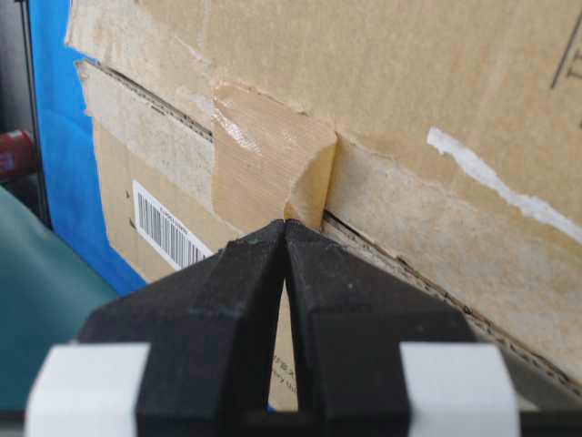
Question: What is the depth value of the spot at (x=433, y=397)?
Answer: roughly 6.1 cm

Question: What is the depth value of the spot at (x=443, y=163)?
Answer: roughly 12.0 cm

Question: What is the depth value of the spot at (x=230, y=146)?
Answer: roughly 16.9 cm

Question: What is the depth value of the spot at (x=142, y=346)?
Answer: roughly 6.7 cm

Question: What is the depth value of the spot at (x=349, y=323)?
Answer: roughly 7.2 cm

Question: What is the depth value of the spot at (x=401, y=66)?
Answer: roughly 12.1 cm

